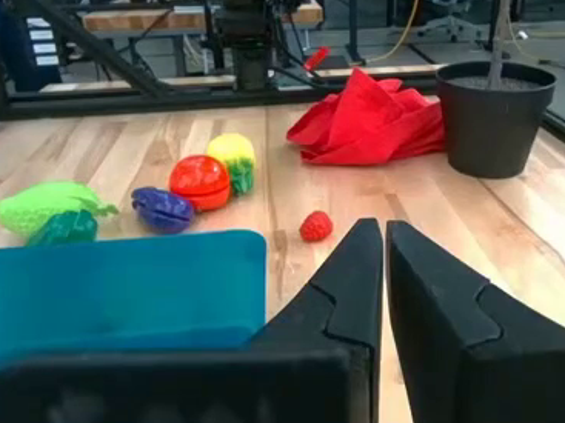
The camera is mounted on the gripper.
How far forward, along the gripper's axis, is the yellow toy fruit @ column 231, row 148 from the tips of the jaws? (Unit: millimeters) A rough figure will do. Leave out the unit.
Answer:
355
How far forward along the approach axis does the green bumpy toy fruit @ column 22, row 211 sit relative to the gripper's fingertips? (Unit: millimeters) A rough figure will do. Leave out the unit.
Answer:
232
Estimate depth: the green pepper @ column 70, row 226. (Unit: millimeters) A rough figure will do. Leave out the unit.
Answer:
349
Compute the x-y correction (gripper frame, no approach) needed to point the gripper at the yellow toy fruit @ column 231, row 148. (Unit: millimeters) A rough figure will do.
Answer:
122 to the left / 110 down
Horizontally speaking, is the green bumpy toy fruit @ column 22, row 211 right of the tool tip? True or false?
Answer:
False
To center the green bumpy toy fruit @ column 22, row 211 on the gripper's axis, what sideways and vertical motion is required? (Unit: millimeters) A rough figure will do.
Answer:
251 to the left / 114 down
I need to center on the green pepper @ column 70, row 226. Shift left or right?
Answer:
left
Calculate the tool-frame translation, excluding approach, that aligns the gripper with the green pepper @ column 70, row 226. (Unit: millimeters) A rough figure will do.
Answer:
206 to the left / 116 down
